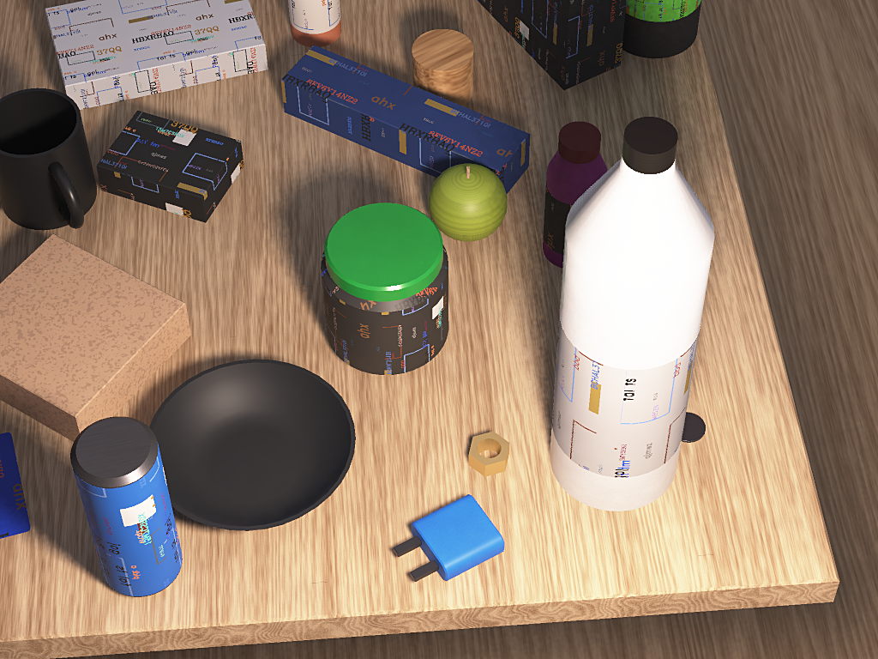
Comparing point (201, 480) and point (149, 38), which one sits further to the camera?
point (149, 38)

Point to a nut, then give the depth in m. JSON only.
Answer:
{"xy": [489, 444], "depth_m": 1.248}

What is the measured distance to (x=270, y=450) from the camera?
1.25 meters

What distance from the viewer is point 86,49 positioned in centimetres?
147.5

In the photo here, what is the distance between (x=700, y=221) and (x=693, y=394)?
260mm

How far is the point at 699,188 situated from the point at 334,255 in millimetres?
328

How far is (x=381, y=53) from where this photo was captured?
1.51m

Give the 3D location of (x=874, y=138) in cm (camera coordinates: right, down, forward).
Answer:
(58.3, -25.5, 241.8)

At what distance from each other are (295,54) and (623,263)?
0.56 m

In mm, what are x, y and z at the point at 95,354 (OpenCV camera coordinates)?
(-240, 18, 1262)

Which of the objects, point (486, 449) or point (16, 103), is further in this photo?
point (16, 103)

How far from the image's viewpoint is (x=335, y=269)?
1233 millimetres

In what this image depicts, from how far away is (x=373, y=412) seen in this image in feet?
4.18

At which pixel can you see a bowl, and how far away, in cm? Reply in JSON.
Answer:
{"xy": [253, 444], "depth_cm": 125.3}

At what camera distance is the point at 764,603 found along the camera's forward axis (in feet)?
3.94

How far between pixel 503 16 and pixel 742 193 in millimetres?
907

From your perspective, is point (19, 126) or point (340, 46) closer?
point (19, 126)

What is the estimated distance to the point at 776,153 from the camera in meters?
2.40

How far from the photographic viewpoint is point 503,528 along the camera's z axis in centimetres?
121.2
